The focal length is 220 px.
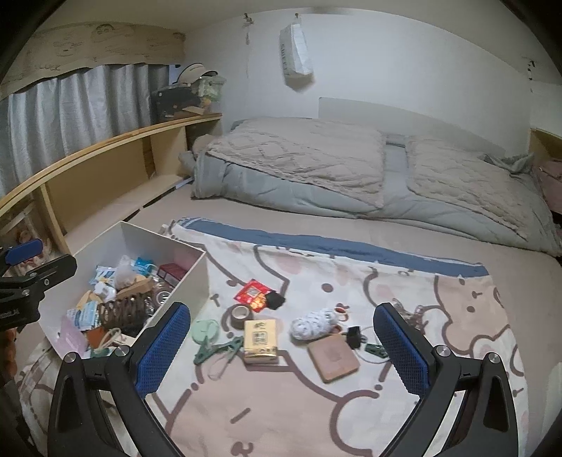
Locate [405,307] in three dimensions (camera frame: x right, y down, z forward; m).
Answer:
(0.251, 0.133, 0.380)

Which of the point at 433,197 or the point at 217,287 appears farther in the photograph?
the point at 433,197

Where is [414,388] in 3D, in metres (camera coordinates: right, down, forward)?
(0.051, 0.056, 0.058)

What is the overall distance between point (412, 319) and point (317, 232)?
1.244 ft

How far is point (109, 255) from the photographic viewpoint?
1.286 ft

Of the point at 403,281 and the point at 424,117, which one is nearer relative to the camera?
the point at 403,281

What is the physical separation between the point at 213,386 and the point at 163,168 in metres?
1.07

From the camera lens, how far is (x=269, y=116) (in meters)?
1.03

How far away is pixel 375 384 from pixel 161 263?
0.48 m

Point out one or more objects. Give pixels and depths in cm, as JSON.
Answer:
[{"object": "green clip", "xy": [214, 349], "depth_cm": 31.4}, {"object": "red packet", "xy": [253, 294], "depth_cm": 42.8}, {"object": "yellow tissue pack", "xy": [261, 339], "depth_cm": 31.9}, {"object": "tape roll", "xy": [241, 315], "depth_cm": 36.6}, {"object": "white box", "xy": [197, 277], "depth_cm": 35.8}, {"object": "tan block", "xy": [333, 356], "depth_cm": 30.2}]

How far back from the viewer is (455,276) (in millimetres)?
425

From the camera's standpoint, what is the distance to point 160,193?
807 millimetres

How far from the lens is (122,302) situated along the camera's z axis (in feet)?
0.91

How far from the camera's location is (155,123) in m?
0.94

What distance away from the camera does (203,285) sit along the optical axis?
1.277ft

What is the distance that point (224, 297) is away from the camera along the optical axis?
0.42m

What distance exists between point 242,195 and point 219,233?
23.8cm

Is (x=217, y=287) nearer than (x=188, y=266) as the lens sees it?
No
